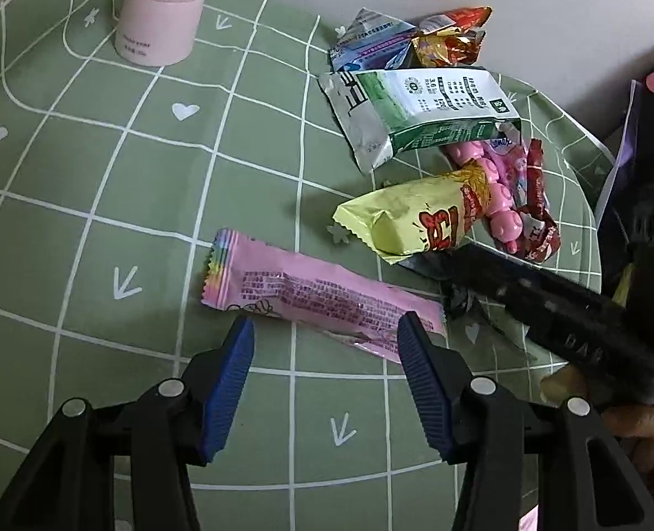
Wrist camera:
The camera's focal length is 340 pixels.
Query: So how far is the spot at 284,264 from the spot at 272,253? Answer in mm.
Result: ~8mm
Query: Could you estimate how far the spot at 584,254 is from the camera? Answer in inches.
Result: ~11.7in
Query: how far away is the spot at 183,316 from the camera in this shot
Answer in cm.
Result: ~12.5cm
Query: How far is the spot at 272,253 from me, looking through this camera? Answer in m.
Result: ~0.142m
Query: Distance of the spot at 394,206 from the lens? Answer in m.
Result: ~0.163m
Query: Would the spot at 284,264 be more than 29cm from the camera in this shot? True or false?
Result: False
